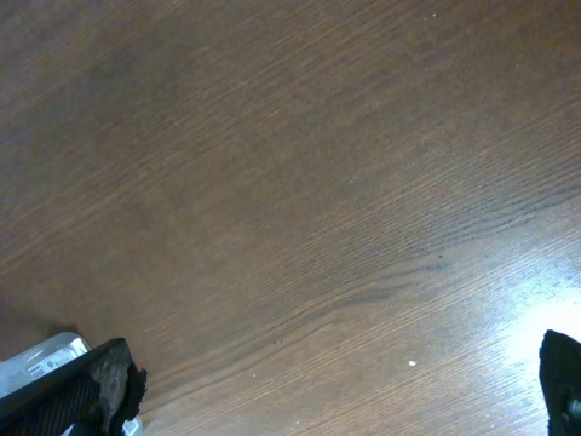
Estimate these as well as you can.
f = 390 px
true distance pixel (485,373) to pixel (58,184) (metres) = 0.381
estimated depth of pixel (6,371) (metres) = 0.297
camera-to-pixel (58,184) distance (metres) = 0.335
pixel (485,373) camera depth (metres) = 0.305
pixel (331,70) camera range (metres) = 0.294
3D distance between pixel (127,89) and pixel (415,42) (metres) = 0.224
